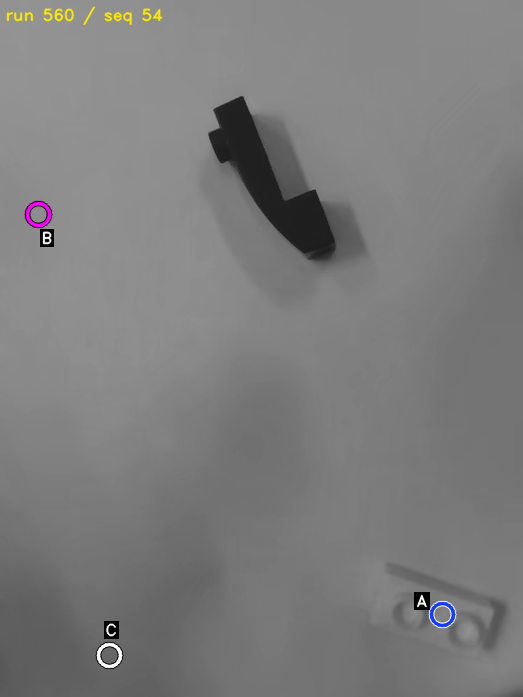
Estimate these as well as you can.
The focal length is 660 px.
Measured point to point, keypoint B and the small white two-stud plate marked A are 16.6cm apart.
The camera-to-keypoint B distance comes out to 20.3cm.
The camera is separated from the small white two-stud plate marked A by 18.7cm.
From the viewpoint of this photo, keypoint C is 20.5cm away.
